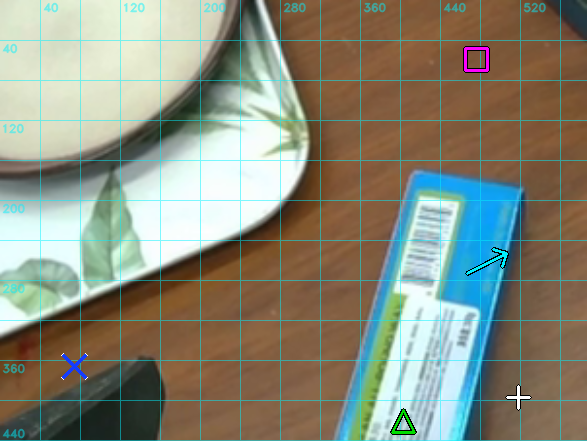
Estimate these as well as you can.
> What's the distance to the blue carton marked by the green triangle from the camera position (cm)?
29.5 cm.
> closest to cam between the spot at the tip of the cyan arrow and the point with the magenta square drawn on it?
The spot at the tip of the cyan arrow.
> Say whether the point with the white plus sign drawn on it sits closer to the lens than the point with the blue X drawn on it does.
Yes.
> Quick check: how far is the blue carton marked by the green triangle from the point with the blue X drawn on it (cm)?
17.4 cm.
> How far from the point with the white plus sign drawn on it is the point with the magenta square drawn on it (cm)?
17.2 cm.
